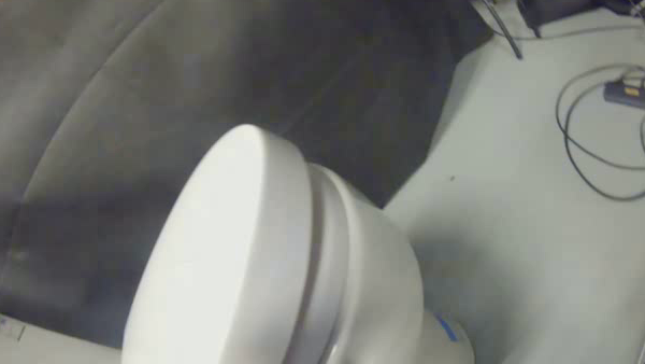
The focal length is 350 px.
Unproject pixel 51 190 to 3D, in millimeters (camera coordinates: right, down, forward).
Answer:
(-559, -25, 580)

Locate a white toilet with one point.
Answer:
(375, 317)

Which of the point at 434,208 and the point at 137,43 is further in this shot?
the point at 434,208

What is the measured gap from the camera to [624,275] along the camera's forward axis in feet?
1.322

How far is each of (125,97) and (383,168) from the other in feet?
2.004

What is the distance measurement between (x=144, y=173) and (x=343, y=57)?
0.486m

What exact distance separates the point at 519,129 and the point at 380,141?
352 millimetres

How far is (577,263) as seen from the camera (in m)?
0.483

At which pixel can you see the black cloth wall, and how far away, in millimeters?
[117,58], 554 millimeters

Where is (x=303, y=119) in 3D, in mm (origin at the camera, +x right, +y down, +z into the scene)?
(-39, -154, 736)

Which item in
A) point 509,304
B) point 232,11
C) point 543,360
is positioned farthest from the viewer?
point 232,11

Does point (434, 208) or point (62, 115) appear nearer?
point (62, 115)

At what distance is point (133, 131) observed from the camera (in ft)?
2.023

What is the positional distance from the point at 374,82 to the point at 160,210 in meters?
0.559

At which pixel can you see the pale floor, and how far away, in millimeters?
(558, 263), 510 millimeters

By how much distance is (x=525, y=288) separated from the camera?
524 millimetres

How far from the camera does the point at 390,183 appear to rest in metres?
0.896

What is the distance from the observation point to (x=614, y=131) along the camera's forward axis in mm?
569

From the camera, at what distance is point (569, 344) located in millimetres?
397

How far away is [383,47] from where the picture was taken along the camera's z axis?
745 millimetres
